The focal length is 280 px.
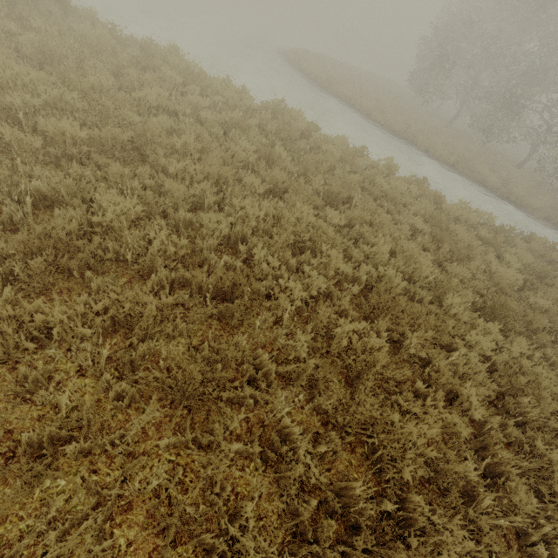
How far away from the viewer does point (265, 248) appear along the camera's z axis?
4.35 meters

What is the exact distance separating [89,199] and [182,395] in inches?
129

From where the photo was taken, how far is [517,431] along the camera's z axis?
154 inches

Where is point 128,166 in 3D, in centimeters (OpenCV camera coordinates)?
(-261, -196, 485)

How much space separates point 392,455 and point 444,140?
2167 cm

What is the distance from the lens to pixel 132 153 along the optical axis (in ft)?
18.1

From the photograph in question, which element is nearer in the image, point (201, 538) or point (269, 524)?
point (201, 538)

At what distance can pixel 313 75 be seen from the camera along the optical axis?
64.0 feet

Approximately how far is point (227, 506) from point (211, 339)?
1.60m

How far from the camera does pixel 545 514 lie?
10.4 feet

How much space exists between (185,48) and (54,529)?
59.6ft

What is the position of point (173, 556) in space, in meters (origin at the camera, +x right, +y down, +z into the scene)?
(-0.82, 2.16, 2.17)

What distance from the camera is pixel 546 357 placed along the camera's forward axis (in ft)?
18.7

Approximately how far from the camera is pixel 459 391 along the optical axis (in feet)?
12.7

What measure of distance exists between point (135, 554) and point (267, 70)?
2087 cm

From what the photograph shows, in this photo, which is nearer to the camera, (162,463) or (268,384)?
(162,463)

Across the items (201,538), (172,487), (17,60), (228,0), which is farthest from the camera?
(228,0)

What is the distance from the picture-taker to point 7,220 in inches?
136

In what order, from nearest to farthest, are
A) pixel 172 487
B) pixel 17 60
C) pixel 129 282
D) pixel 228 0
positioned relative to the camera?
pixel 172 487, pixel 129 282, pixel 17 60, pixel 228 0

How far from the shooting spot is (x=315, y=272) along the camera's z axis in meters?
4.28

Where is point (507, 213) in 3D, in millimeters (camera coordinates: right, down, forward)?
(11254, -3237, 13719)

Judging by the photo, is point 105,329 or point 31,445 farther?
point 105,329
